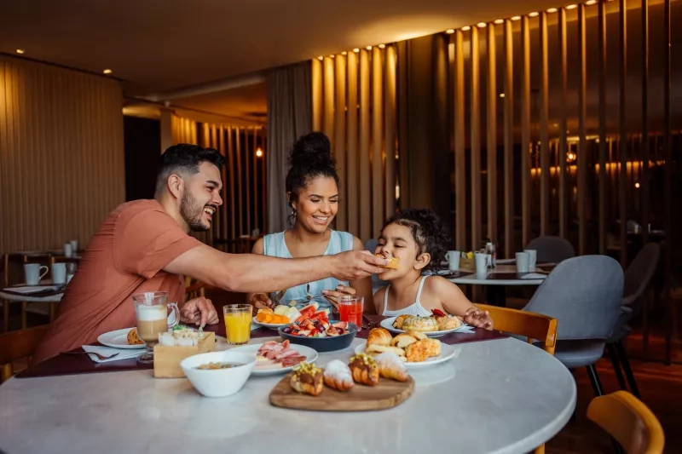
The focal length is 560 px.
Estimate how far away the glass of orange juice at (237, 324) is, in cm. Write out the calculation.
Edges: (237, 304), (237, 344)
Real size ~ 11.0 cm
Apparent size = 344 - 304 = 40 px
Depth = focal length * real size / apparent size = 560 * 11.0 / 40 = 154.0 cm
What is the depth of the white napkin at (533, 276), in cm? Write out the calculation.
Edges: (521, 275), (546, 276)
Real size ~ 15.5 cm
Apparent size = sqrt((546 - 521)**2 + (276 - 275)**2) = 25 px
Depth = focal length * real size / apparent size = 560 * 15.5 / 25 = 347.2 cm
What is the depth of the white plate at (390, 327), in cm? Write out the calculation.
Edges: (380, 323), (470, 332)
Real size ~ 27.2 cm
Apparent size = sqrt((470 - 380)**2 + (332 - 323)**2) = 90 px
Depth = focal length * real size / apparent size = 560 * 27.2 / 90 = 169.2 cm
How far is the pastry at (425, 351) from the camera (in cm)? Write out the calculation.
Edges: (404, 354), (441, 345)
Real size ~ 8.7 cm
Apparent size = sqrt((441 - 404)**2 + (354 - 345)**2) = 38 px
Depth = focal length * real size / apparent size = 560 * 8.7 / 38 = 128.2 cm
